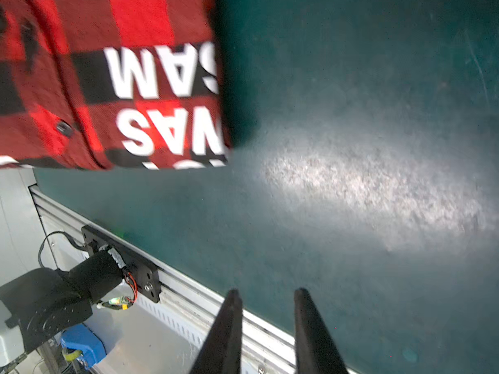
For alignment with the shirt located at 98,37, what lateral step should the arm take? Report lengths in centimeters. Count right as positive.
-11.7
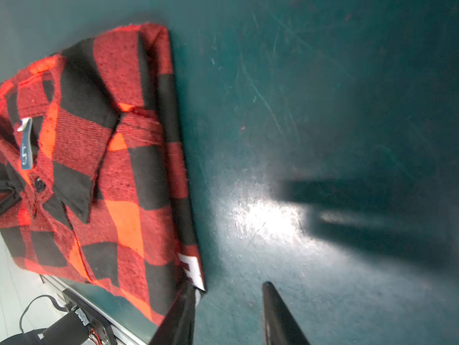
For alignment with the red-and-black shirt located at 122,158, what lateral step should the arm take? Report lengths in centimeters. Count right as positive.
-6.5
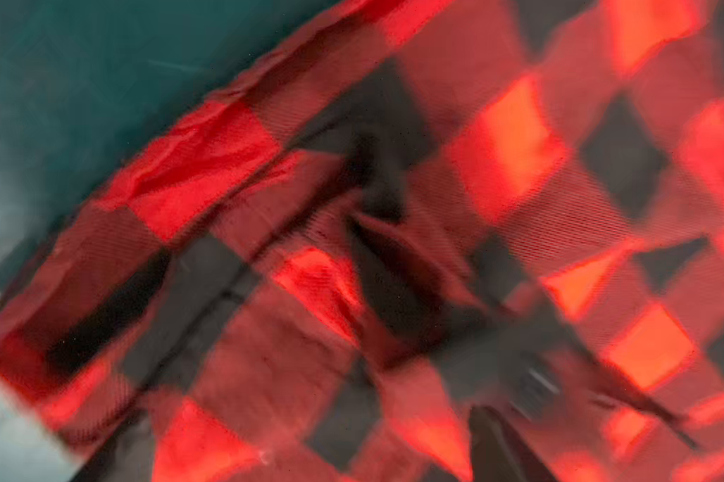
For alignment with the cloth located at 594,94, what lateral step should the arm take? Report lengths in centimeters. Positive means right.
10.5
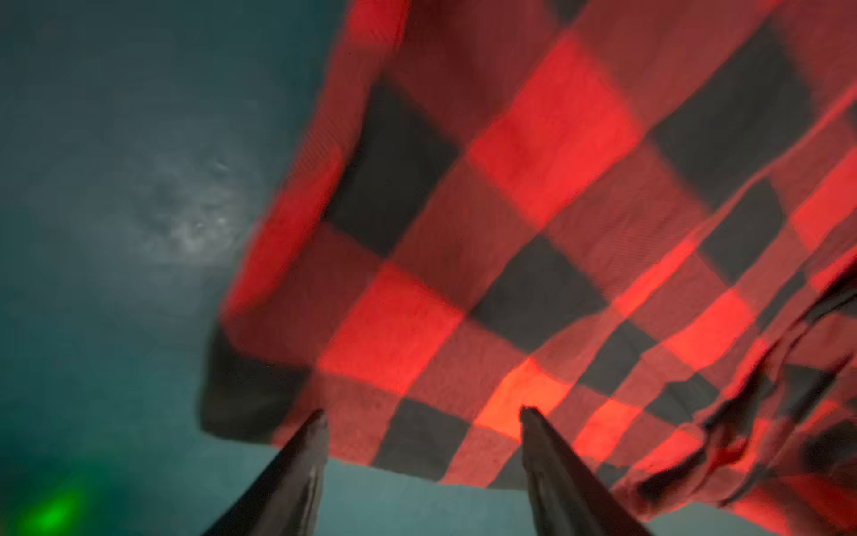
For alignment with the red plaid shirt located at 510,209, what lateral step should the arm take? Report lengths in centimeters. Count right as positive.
3.0
